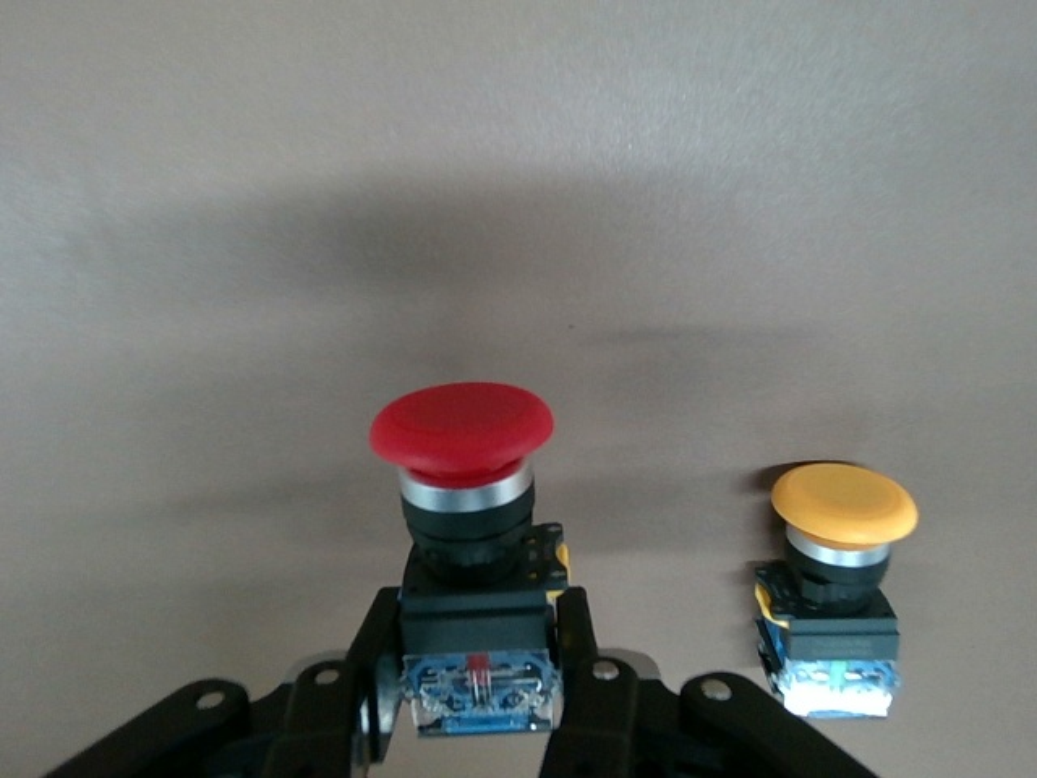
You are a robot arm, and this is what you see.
1. If you stood behind the camera looking the way it points, which hand would be on the side of the yellow-capped button located at (848, 506): left or right?
right
2. Taking x as the pixel column, increasing rightward, which object would argmin over x return: the red-capped button located at (462, 436) or the yellow-capped button located at (848, 506)?
the red-capped button
